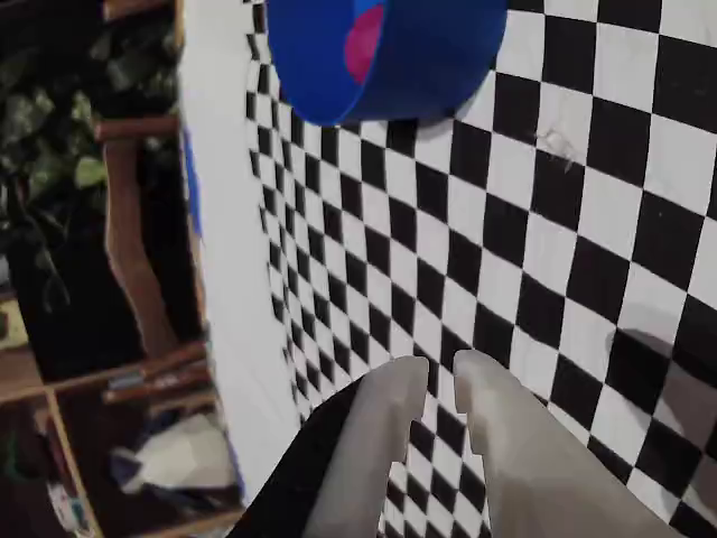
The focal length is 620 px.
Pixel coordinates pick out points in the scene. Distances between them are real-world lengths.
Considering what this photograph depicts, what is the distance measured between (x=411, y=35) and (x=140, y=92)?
0.895 metres

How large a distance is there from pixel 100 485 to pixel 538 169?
4.653ft

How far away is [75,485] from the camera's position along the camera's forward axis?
109.5 cm

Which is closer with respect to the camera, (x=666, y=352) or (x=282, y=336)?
(x=666, y=352)

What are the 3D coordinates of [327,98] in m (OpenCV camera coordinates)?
(-0.028, -0.062, 0.221)

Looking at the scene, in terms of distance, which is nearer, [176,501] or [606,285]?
[606,285]

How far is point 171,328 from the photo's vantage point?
2.638 feet

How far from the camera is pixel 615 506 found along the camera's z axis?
69mm

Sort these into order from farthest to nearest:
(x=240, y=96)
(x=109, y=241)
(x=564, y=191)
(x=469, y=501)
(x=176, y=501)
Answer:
(x=176, y=501) → (x=109, y=241) → (x=240, y=96) → (x=469, y=501) → (x=564, y=191)

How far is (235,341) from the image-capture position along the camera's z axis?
55.5 centimetres

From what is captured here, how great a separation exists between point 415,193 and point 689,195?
0.123 m

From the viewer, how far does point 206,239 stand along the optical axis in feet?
1.869

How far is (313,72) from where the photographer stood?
230 millimetres

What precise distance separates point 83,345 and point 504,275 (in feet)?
3.811

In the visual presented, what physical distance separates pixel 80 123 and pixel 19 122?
0.118 metres

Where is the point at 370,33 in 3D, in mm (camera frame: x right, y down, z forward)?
(-11, -79, 197)

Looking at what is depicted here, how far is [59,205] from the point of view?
0.888 m

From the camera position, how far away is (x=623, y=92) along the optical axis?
0.140 meters

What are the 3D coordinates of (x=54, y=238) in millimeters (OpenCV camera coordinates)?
(-588, -44, 880)

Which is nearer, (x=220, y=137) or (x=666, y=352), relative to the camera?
(x=666, y=352)

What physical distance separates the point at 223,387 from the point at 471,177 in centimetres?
54.9

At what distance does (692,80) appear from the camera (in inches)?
4.74

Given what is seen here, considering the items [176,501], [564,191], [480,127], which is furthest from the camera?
[176,501]
